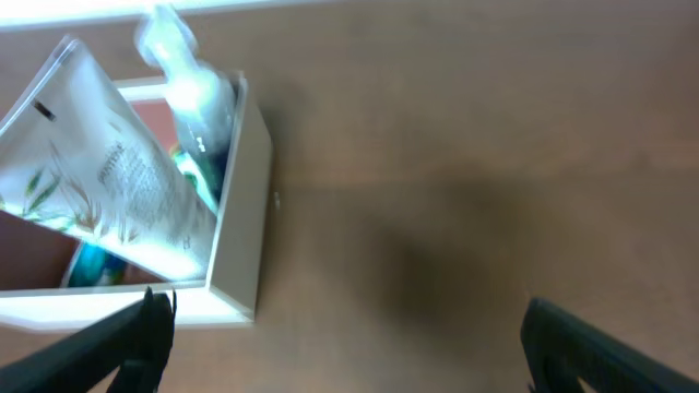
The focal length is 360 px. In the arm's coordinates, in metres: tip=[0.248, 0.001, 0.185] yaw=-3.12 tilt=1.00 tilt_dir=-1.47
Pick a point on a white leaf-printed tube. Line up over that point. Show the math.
White leaf-printed tube: pixel (93, 183)
Spot straight below the gripper: (377, 384)
Gap right in the picture ≈ -0.118 m
Gap up in the picture ≈ 0.068 m
Picture right, in the arm's axes = (cos(yaw), sin(yaw)) = (cos(-3.12), sin(-3.12)) = (-1.000, -0.022)
Picture up, in the arm's axes = (-sin(yaw), cos(yaw)) = (0.022, -1.000)
Move = gap right × picture right + gap up × picture up = -0.118 × (-1.000, -0.022) + 0.068 × (0.022, -1.000) = (0.119, -0.065) m
New position = tip + move = (0.248, 0.001) + (0.119, -0.065) = (0.367, -0.064) m
Distance to move = √(0.119² + (-0.065)²) = 0.136 m
Already lined up (within 0.02 m)? 0.136 ≥ 0.02, so no
